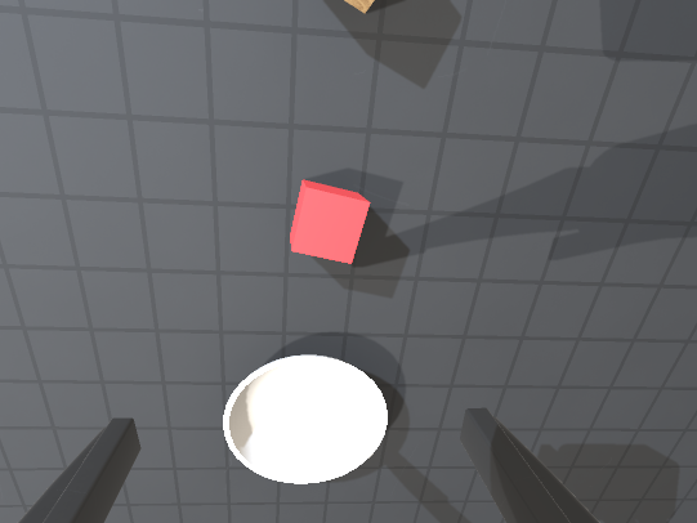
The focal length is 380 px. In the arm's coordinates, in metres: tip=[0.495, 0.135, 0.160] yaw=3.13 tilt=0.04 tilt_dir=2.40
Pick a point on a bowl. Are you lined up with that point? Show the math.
Bowl: pixel (304, 419)
Where the gripper would land: (291, 284)
Error right in the image ≈ 0.006 m
Error up in the image ≈ -0.082 m
Image right, in the arm's axes = (cos(yaw), sin(yaw)) = (cos(3.13), sin(3.13)) = (-1.000, 0.012)
Image up, in the arm's axes = (-sin(yaw), cos(yaw)) = (-0.012, -1.000)
Move = error right × image right + error up × image up = 0.006 × (-1.000, 0.012) + (-0.082) × (-0.012, -1.000) = (-0.005, 0.082) m
New position = tip + move = (0.495, 0.135) + (-0.005, 0.082) = (0.490, 0.217) m
Distance to move = √((-0.005)² + 0.082²) = 0.082 m
Lined up (within 0.02 m)? 0.082 ≥ 0.02, so no
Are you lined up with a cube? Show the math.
Cube: pixel (327, 222)
Where the gripper would land: (291, 284)
Error right in the image ≈ 0.015 m
Error up in the image ≈ 0.036 m
Image right, in the arm's axes = (cos(yaw), sin(yaw)) = (cos(3.13), sin(3.13)) = (-1.000, 0.012)
Image up, in the arm's axes = (-sin(yaw), cos(yaw)) = (-0.012, -1.000)
Move = error right × image right + error up × image up = 0.015 × (-1.000, 0.012) + 0.036 × (-0.012, -1.000) = (-0.015, -0.036) m
New position = tip + move = (0.495, 0.135) + (-0.015, -0.036) = (0.480, 0.099) m
Distance to move = √((-0.015)² + (-0.036)²) = 0.039 m
Lined up (within 0.02 m)? 0.039 ≥ 0.02, so no
